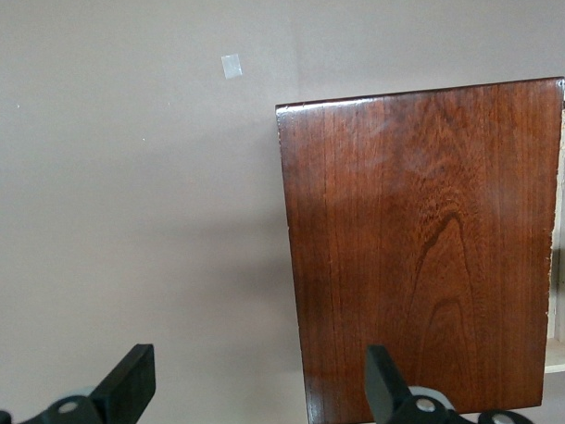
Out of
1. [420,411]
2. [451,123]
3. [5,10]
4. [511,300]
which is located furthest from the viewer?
[5,10]

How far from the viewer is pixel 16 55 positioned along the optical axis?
50.3cm

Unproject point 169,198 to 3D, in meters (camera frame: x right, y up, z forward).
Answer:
(-0.173, 0.020, 0.546)

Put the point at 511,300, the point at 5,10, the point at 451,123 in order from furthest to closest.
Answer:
the point at 5,10
the point at 511,300
the point at 451,123

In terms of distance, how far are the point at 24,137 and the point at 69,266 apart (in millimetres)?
205

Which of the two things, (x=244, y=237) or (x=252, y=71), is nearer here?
(x=252, y=71)

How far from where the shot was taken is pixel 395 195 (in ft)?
1.097

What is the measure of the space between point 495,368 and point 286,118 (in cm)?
33.9

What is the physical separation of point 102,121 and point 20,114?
0.387 ft

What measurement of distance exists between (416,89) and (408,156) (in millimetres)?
237

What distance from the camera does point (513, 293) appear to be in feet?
1.167

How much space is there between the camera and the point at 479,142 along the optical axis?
0.324 meters

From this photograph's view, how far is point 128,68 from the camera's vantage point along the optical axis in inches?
19.97

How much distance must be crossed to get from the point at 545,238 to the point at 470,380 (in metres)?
0.167

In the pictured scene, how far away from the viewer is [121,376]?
0.123 meters

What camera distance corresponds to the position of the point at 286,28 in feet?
1.630

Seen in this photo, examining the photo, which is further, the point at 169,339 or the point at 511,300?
the point at 169,339

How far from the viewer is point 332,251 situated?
1.134 feet

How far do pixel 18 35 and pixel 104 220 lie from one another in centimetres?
27.8

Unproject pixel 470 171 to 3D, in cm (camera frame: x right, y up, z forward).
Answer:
(17.4, 3.7, 33.0)

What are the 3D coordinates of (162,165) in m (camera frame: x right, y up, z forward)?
(-0.179, 0.070, 0.536)

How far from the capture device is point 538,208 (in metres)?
0.337
